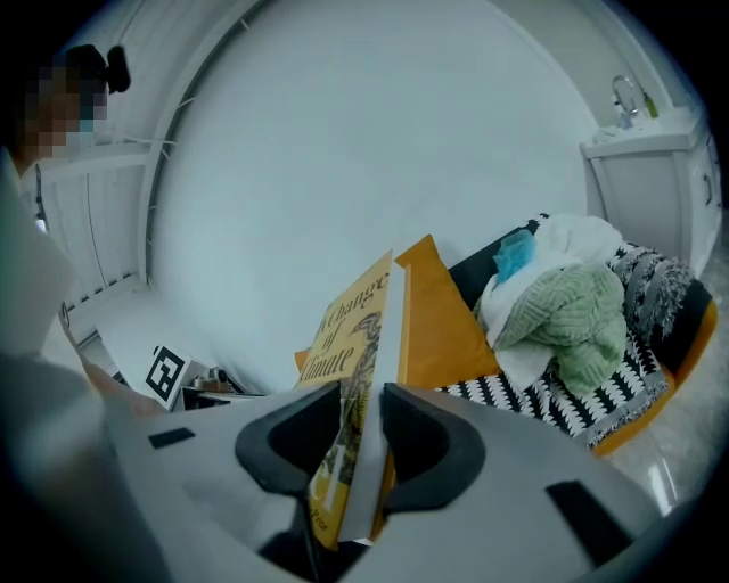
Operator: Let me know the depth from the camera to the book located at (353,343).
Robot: 13.0 cm
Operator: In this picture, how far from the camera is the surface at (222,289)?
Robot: 104.5 cm
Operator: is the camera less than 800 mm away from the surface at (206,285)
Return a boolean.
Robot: false
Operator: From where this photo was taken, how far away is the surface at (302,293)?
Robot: 87.6 cm
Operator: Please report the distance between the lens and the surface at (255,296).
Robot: 97.7 cm
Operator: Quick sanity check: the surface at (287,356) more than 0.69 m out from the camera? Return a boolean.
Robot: true
